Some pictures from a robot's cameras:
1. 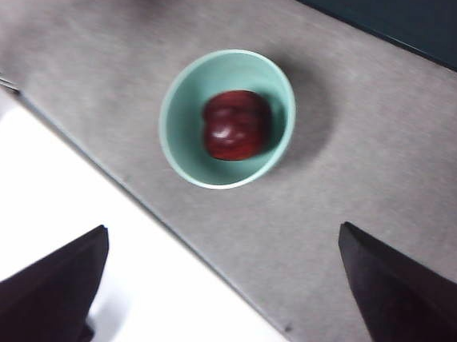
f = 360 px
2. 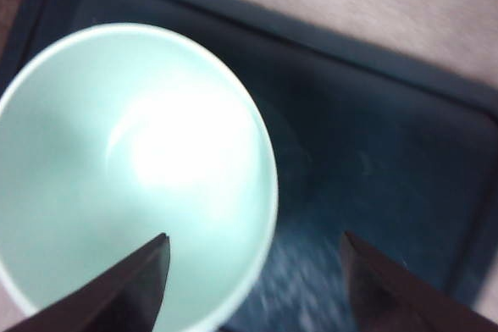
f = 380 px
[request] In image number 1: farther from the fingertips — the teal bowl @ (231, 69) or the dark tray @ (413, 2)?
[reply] The dark tray.
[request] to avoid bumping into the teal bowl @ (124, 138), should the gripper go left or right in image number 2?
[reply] Right.
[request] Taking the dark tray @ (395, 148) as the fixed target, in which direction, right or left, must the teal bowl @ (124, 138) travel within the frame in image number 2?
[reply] Right.
